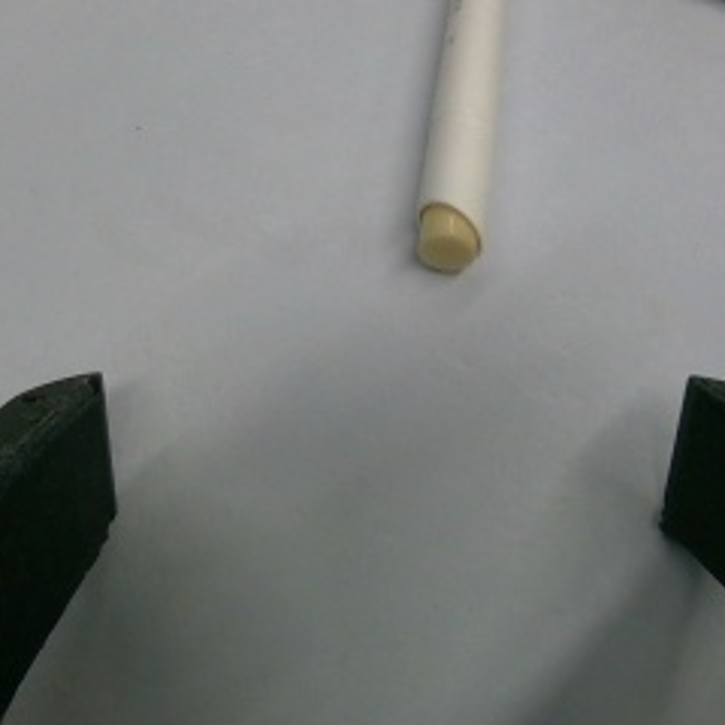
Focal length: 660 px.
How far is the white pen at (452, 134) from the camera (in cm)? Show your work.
Physical size ≈ 1.4 cm
Endpoints: (425, 131), (495, 139)
Apparent size = √((495 - 425)² + (139 - 131)²) = 70 px
Distance from the camera = focal length · physical size / apparent size = 660 · 1.4 / 70 = 13.2 cm
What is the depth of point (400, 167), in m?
0.135
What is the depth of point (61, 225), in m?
0.129
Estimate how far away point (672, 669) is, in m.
0.095
